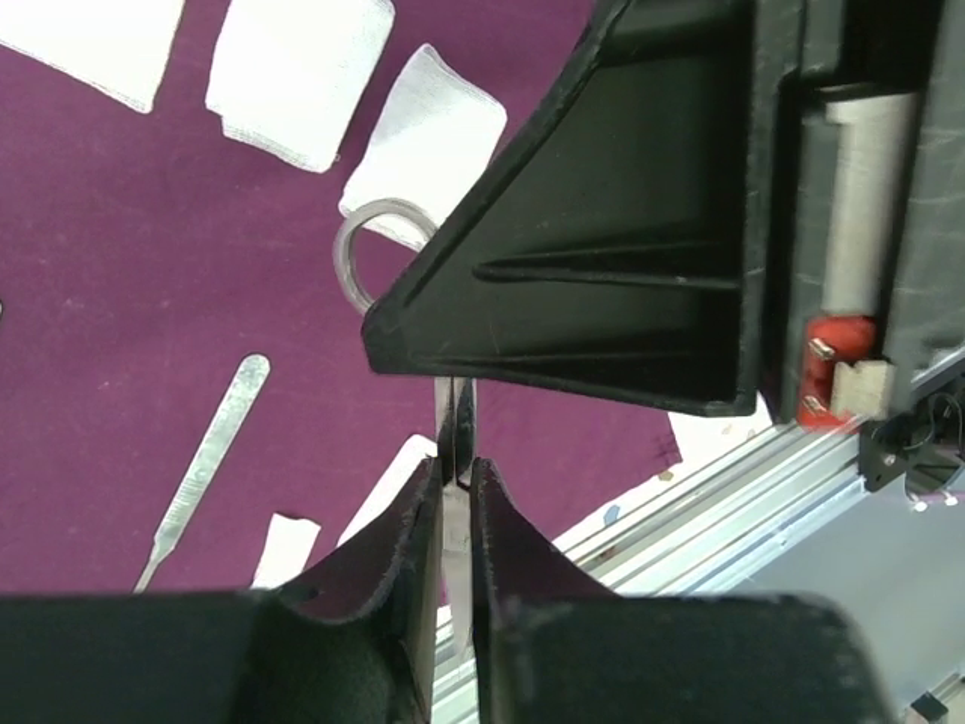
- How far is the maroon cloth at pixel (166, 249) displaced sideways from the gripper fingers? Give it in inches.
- 4 inches left.
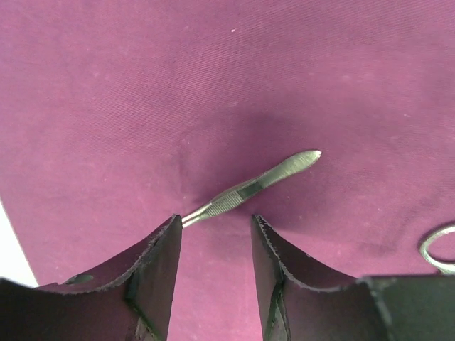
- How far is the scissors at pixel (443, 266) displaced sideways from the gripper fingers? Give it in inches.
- 4 inches right.
